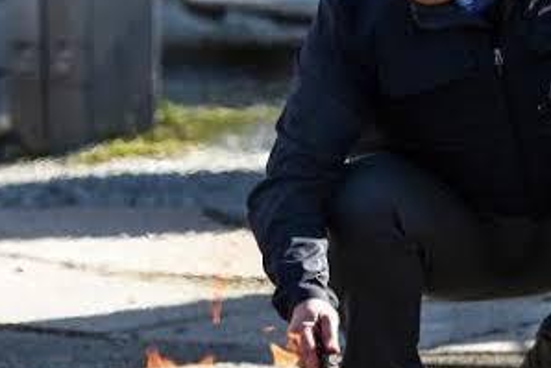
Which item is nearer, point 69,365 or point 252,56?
point 69,365

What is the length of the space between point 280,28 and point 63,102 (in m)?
6.96

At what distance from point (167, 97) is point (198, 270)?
23.9 ft

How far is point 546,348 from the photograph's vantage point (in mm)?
10447

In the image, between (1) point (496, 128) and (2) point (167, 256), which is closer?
(1) point (496, 128)

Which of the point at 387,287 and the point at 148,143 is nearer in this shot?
the point at 387,287

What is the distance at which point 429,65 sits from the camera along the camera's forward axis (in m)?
9.83

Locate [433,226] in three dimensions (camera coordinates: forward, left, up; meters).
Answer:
(9.97, -0.32, -0.09)

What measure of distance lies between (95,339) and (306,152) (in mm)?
3174

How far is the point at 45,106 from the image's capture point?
1845 centimetres

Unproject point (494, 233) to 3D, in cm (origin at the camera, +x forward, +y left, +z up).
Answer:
(1021, -46, -10)

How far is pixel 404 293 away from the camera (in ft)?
32.2

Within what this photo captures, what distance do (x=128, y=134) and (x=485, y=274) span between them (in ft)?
28.2

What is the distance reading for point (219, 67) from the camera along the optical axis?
23.7 meters

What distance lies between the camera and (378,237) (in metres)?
9.78

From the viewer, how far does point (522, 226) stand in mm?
10212

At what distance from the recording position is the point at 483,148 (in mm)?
10072

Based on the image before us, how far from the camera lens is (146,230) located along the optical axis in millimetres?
15569

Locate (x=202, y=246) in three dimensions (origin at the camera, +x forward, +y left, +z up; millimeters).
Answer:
(15023, 226, -194)

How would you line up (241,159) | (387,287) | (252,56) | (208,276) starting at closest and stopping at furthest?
(387,287) < (208,276) < (241,159) < (252,56)

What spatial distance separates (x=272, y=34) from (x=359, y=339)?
15540 mm

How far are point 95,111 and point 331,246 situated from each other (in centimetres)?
870

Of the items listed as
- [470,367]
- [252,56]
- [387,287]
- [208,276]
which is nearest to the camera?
[387,287]
